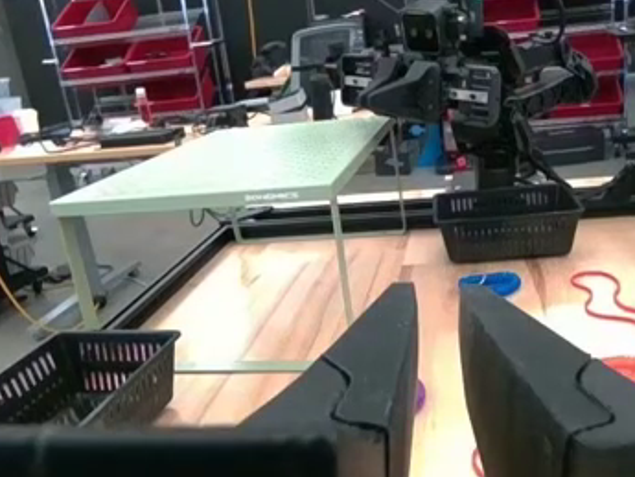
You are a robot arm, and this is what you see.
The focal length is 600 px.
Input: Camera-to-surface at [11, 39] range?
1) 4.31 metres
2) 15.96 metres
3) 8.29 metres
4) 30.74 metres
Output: 1
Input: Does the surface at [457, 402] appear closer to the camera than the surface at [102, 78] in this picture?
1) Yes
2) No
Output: 1
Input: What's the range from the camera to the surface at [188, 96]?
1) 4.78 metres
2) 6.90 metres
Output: 1
